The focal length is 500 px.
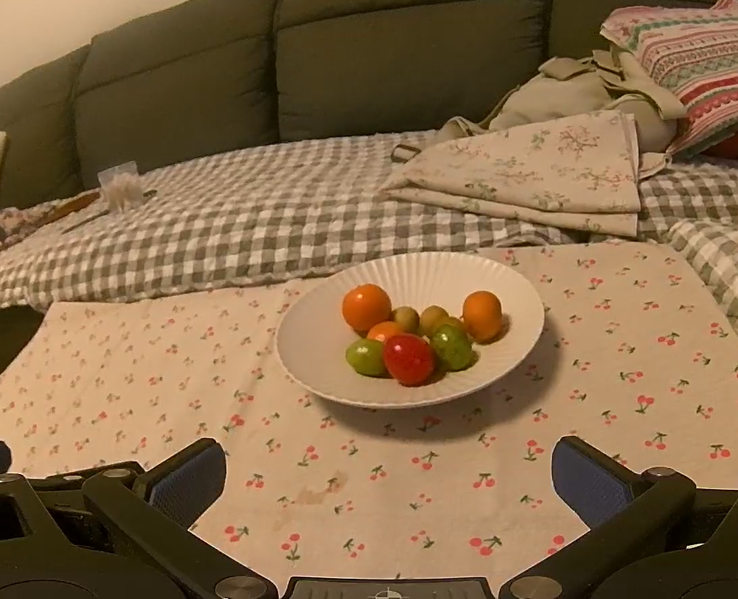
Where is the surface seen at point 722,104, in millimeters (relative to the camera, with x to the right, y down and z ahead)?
(449, -257, 494)

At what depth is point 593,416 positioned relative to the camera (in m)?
0.313

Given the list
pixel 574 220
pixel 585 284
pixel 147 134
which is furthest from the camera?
pixel 147 134

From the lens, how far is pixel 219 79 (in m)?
1.043

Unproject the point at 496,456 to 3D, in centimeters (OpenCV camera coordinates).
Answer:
(8.1, 10.0, 30.5)

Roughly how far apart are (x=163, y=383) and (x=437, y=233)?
1.064 ft

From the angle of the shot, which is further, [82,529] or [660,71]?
[660,71]

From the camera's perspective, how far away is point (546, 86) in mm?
745

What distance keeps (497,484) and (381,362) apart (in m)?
0.130

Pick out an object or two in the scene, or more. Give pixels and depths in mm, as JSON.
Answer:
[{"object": "cherry-print cloth", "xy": [153, 367], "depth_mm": 475}, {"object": "white ribbed plate", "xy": [315, 374], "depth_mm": 374}]

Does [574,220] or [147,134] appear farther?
[147,134]

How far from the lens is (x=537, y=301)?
0.381 m

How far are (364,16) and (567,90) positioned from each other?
490mm

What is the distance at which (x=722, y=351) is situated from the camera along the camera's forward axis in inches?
11.98

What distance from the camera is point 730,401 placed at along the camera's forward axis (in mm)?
272

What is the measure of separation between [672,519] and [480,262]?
0.394 metres

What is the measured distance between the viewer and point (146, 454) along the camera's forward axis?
363 mm

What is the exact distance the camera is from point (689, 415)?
28.2cm
